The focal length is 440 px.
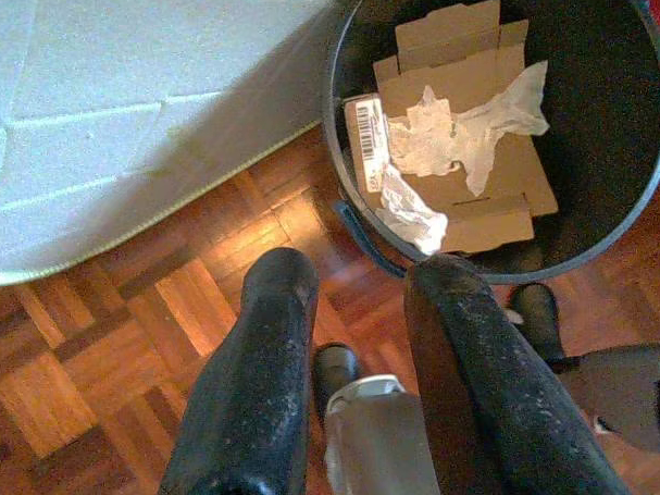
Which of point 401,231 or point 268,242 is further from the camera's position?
point 268,242

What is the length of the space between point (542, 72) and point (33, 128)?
17.84 inches

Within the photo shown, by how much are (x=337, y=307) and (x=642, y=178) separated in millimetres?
400

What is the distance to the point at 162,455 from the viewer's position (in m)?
0.64

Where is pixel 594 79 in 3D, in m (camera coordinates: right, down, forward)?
(0.249, -0.158, 0.413)

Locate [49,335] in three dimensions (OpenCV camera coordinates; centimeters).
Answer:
(-40.8, 12.8, 63.5)

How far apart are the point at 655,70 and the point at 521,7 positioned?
12.9 centimetres

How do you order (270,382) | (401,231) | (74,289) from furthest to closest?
(74,289), (401,231), (270,382)

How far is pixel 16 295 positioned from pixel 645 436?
2.540 feet

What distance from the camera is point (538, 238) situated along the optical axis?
43.2cm

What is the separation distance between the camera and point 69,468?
0.64 metres

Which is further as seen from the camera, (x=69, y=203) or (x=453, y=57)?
(x=453, y=57)

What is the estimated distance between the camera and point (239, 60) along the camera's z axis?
1.091 feet

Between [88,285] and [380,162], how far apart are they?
461 millimetres

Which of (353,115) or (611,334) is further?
(611,334)

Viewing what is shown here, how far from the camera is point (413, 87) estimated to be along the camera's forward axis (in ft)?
1.56

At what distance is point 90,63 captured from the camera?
236mm

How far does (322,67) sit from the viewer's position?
447mm

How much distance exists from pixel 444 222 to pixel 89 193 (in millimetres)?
337

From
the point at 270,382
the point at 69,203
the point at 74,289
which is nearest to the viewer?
the point at 270,382

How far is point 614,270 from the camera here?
647 millimetres

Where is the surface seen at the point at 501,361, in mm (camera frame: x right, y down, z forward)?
(25, 16, 63)

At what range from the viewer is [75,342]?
637 millimetres
